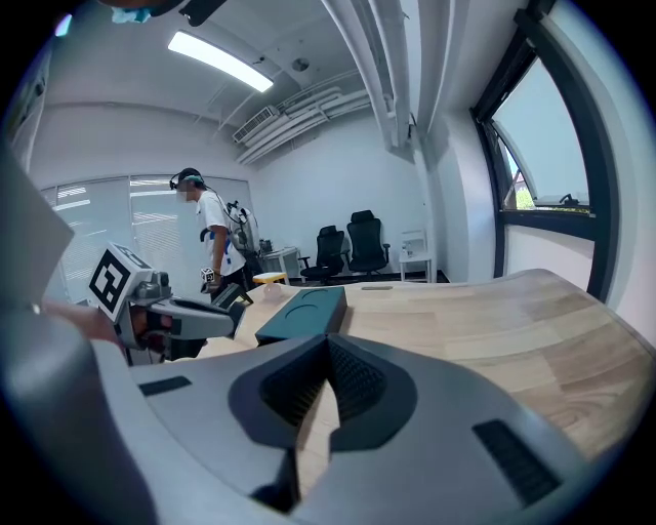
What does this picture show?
A fisheye view from a gripper over a wooden table with a dark green box on it, in a white room where a person wearing headgear and a backpack-like rig stands near some black chairs.
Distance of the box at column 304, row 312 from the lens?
0.36 m
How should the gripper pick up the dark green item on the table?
Close the jaws gently on opposite sides so it isn't crushed.
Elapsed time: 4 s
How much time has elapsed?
4 seconds
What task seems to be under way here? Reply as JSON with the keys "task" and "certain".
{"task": "handling a dark green box on a table with grippers", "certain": false}
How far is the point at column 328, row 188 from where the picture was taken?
2.52 m
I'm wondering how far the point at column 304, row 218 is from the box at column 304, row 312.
2.64 m
